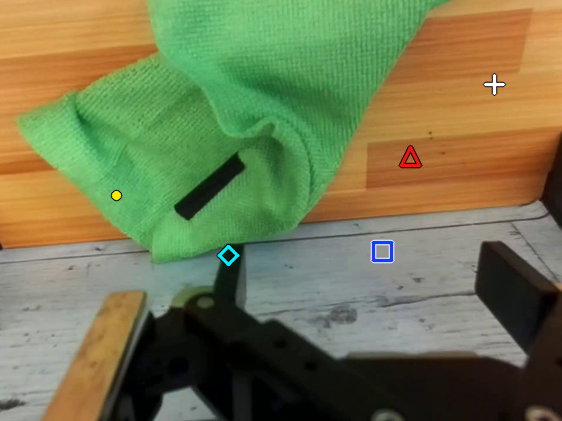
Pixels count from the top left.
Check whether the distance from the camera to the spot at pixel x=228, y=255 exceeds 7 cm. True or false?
true

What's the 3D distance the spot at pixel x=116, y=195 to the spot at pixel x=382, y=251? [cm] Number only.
14.9

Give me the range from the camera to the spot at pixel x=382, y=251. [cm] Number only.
24.3

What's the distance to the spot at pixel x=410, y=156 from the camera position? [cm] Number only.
24.1

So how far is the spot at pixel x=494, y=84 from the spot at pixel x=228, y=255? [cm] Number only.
16.5

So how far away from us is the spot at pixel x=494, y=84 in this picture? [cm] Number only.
21.6

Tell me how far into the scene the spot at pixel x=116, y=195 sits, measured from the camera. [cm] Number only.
22.9

